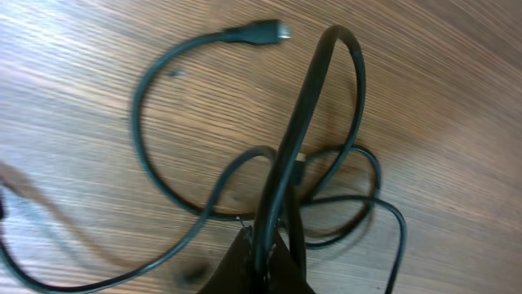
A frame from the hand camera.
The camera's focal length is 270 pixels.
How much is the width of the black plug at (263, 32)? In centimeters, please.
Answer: 1.5 cm.
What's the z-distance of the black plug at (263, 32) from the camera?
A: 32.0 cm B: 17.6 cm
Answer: B
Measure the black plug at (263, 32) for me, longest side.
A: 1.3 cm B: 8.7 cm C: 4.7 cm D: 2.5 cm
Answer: C
